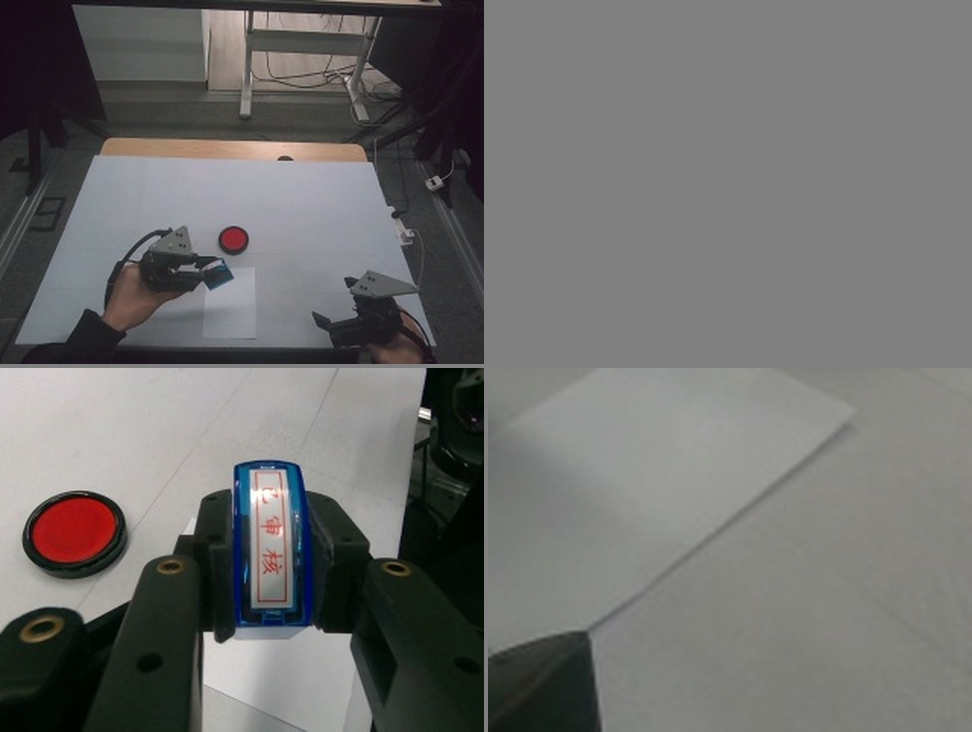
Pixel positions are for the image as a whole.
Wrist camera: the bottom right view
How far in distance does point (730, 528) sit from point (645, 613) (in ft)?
0.13

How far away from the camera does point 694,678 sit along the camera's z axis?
0.712 feet

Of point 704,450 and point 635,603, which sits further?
point 704,450

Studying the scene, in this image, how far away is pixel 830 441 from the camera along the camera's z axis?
0.869 feet

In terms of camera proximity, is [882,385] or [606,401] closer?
[882,385]

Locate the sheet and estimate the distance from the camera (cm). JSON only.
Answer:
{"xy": [619, 470], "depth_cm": 27.7}

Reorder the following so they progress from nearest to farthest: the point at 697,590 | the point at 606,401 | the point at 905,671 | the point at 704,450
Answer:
the point at 905,671
the point at 697,590
the point at 704,450
the point at 606,401

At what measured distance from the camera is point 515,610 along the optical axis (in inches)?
9.71

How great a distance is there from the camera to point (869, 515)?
0.789ft

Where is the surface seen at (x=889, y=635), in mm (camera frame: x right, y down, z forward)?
(49, 26, 211)

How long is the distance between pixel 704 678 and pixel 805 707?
0.03 meters

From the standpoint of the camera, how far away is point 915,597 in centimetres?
21.7

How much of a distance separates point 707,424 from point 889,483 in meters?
0.08

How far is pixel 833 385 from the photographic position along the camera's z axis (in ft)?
0.93

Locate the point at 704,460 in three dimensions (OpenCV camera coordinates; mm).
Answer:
(-8, -32, 271)

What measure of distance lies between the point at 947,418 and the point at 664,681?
5.55 inches

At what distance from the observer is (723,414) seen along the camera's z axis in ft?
0.93

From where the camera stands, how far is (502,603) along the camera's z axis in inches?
9.82
